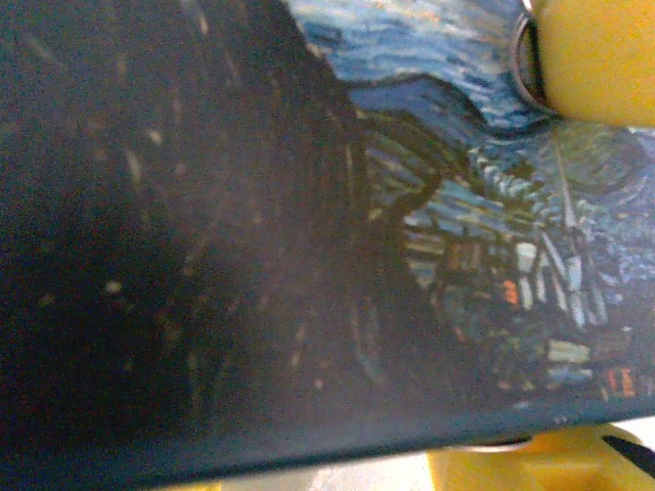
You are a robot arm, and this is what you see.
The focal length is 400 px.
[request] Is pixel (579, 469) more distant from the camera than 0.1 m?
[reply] no
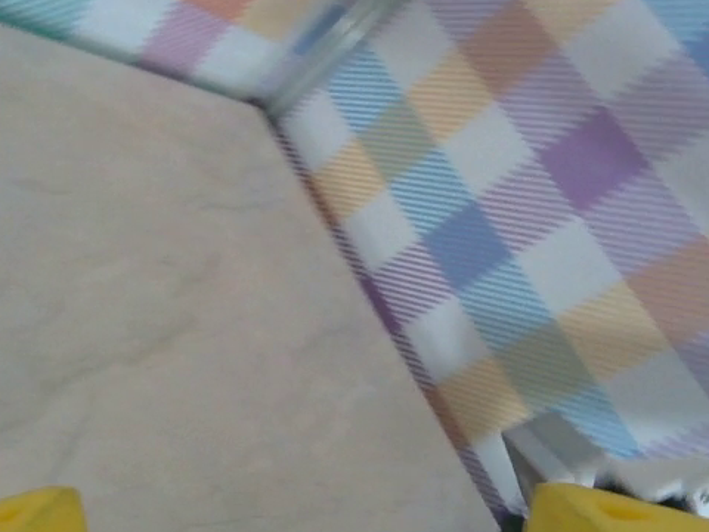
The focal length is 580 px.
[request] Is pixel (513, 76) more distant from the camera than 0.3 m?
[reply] yes
